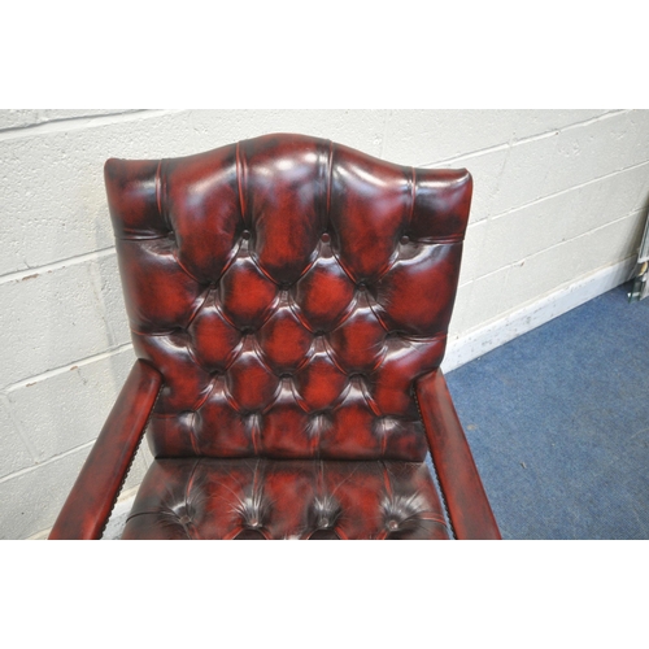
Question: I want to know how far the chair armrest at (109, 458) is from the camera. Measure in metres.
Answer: ~1.065 meters.

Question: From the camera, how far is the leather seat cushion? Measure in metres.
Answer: ~1.219 meters.

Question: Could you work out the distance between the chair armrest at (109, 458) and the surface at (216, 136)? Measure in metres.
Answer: ~0.574 meters.

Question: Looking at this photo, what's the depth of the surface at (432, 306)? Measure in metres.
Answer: ~1.172 meters.

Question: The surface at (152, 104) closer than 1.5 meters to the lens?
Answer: Yes.

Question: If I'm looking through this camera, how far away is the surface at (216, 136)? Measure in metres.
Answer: ~1.260 meters.

